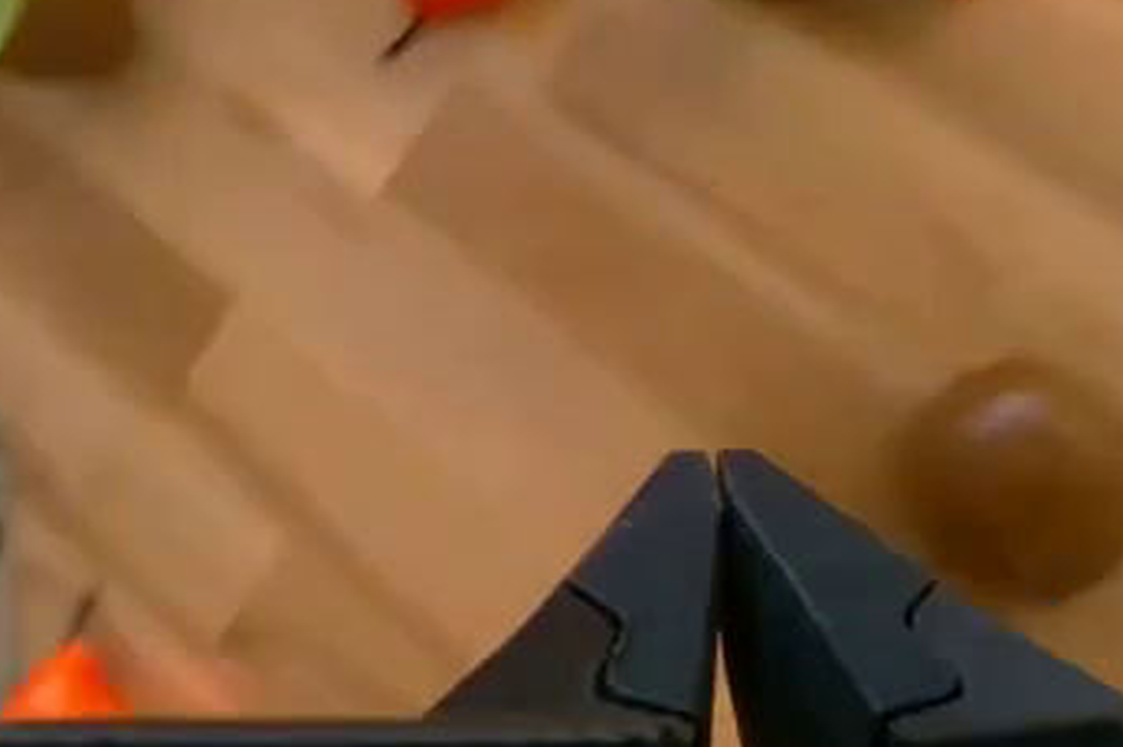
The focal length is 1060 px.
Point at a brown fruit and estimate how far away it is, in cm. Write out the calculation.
Pixel: (1023, 476)
Edge pixels: (936, 393), (1112, 569)
Apparent size = √((1112 - 936)² + (569 - 393)²) = 249 px
Actual size ≈ 5.1 cm
Distance from the camera = focal length × actual size / apparent size = 1060 × 5.1 / 249 = 21.7 cm
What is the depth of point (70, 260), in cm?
29.7
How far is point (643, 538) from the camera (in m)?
0.082
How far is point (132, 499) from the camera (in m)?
0.287
